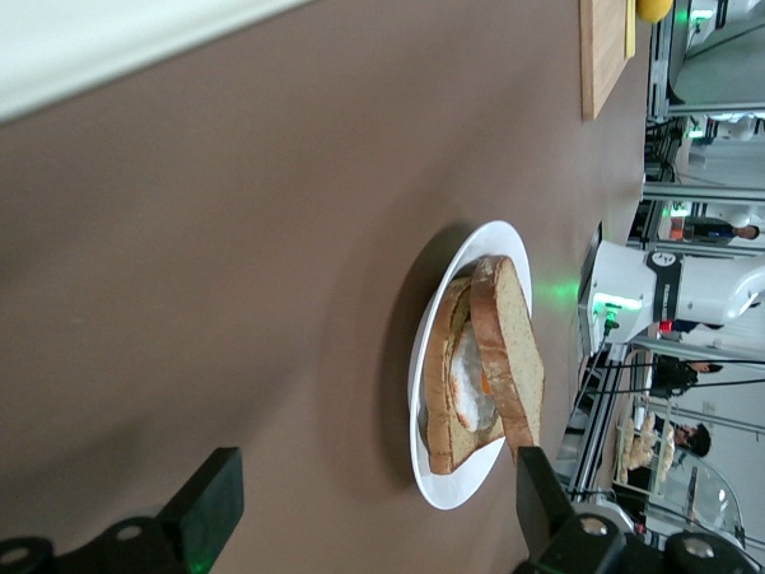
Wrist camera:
Input: How far up or down in the gripper frame must the TCP shift to be aligned with the plate at x=448, y=486 (cm)?
Output: down by 11.3
Input: Is the plate at x=448, y=486 left or right of the robot hand?
Output: right
Input: Are the gripper fingertips closer than 11 cm to the slice at x=508, y=351?
Output: Nope
Input: Is the plate at x=448, y=486 beyond where the jaws end up after a 8.9 cm advance along their pointing direction?
Output: Yep
